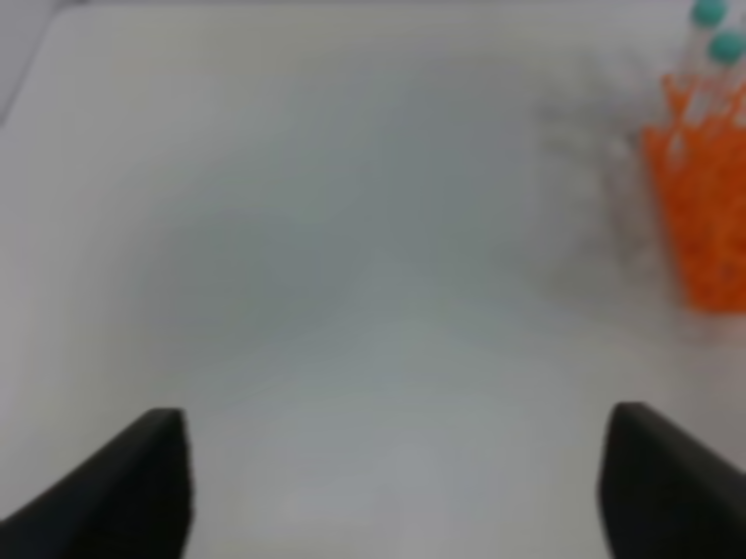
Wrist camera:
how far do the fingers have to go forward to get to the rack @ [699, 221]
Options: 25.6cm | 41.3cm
25.6cm
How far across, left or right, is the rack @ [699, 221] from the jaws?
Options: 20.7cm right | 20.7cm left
20.7cm right
